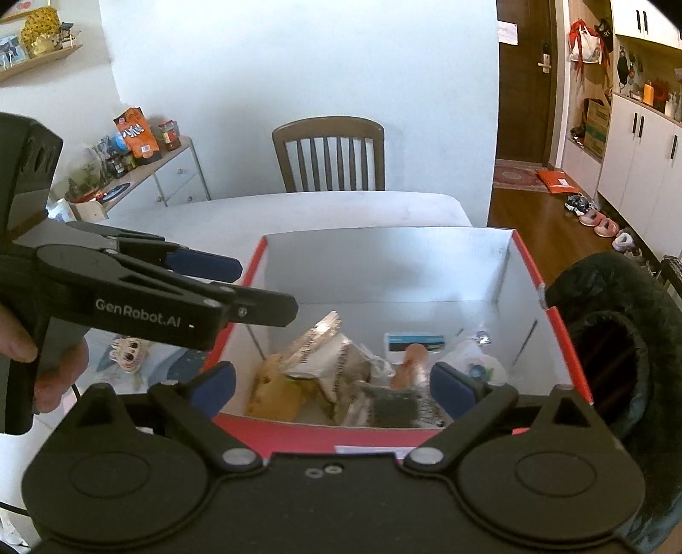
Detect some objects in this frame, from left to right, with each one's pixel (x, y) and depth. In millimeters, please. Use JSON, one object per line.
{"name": "glass jar", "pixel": [117, 169], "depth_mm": 1035}
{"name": "glass jar", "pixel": [129, 163], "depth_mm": 1084}
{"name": "orange snack bag", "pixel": [135, 131], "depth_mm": 997}
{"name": "white cabinet", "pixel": [146, 194], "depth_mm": 997}
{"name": "glass jar", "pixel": [170, 134], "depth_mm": 1138}
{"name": "white cabinet", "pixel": [193, 191], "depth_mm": 1301}
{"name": "brown wooden chair", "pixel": [309, 138], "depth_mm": 1180}
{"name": "silver foil snack bag", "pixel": [323, 354], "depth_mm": 277}
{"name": "red and white box", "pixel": [452, 283], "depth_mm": 363}
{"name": "brown door", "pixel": [527, 70], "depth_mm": 1829}
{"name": "white cabinet", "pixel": [585, 170], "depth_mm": 1847}
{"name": "pink shoe", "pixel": [593, 218], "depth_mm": 1673}

